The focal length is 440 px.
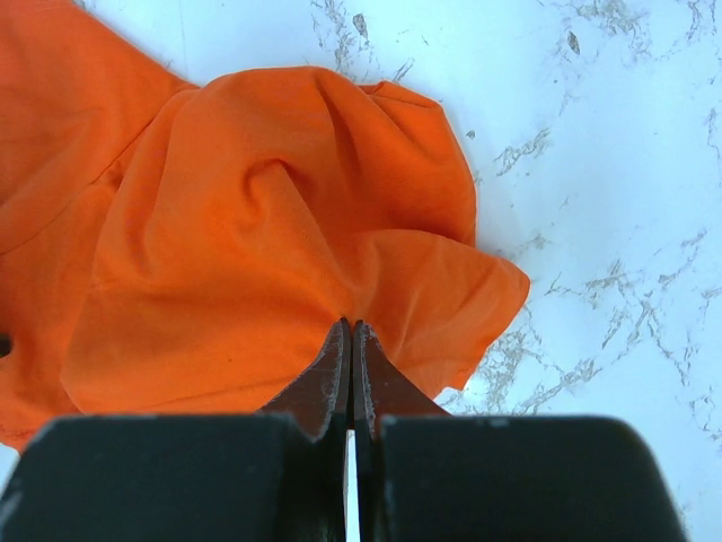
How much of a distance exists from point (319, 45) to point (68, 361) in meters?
0.238

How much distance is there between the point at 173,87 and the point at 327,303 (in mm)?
176

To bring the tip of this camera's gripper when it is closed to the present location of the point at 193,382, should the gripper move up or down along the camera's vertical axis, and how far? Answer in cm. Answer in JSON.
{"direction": "down", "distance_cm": 3.8}

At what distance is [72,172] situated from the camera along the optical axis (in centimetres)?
27.3

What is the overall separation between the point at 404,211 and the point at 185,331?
13.6cm

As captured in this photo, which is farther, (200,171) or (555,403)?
(555,403)

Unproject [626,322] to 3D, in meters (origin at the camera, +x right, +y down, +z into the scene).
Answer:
(0.163, 0.031, 0.265)

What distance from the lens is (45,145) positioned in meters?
0.278

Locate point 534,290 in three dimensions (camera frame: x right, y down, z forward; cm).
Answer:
(10.7, 1.1, 26.8)

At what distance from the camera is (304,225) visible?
203mm

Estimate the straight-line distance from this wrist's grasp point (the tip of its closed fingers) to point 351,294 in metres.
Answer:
0.054

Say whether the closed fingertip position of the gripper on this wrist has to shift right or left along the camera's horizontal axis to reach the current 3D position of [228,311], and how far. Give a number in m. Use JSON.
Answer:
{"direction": "left", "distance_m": 0.065}

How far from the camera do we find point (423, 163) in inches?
9.60

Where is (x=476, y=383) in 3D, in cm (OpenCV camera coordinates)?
(7.3, 6.9, 27.2)

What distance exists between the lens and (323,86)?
23.2 centimetres

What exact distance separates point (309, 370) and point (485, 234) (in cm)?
19.5

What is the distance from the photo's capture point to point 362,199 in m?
0.247

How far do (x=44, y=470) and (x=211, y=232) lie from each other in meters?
0.188

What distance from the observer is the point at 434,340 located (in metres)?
0.230

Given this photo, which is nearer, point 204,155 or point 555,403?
point 204,155

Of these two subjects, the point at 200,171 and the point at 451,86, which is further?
the point at 451,86

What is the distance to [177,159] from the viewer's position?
8.69 inches

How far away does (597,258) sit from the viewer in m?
0.265

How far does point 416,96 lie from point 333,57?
6.0 cm

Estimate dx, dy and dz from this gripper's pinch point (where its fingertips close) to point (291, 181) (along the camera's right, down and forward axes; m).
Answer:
(-0.030, -0.064, 0.061)
